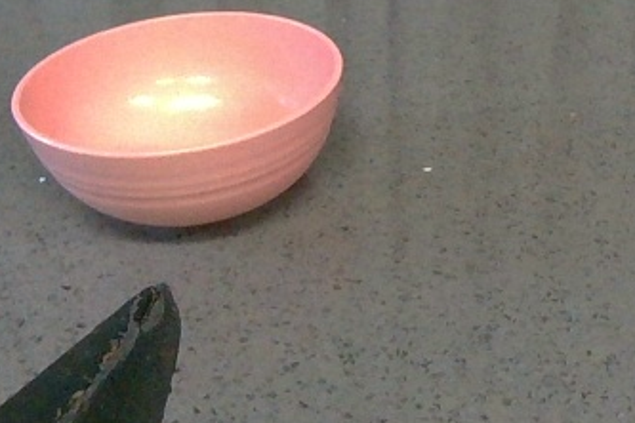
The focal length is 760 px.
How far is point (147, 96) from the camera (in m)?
0.389
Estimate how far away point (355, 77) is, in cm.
45.3
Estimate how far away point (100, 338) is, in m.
0.085
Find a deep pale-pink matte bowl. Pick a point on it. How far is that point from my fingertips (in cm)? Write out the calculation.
Where the fingertips would meet: pixel (460, 301), depth ≈ 10.0 cm
Deep pale-pink matte bowl: pixel (178, 120), depth ≈ 39.3 cm
Ahead = object depth − fingertip depth = 39.3 − 10.0 = 29.3 cm
Right of the fingertips ≈ -12.3 cm
Down from the fingertips ≈ -2.8 cm
Distance = √(ahead² + right² + down²) = √(29.3² + (-12.3)² + (-2.8)²) = 31.9 cm
